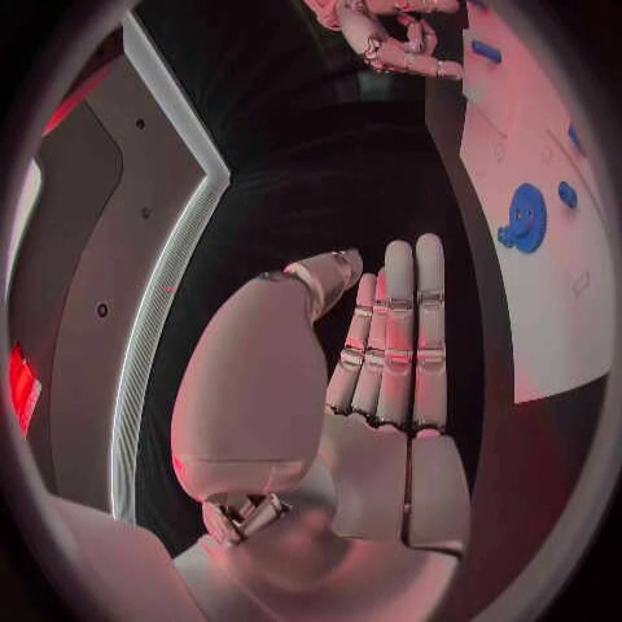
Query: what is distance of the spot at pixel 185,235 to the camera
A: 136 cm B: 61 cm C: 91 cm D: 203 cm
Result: A
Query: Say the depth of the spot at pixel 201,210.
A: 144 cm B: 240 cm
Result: A
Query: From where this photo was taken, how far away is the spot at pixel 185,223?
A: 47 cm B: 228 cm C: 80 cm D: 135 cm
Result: D
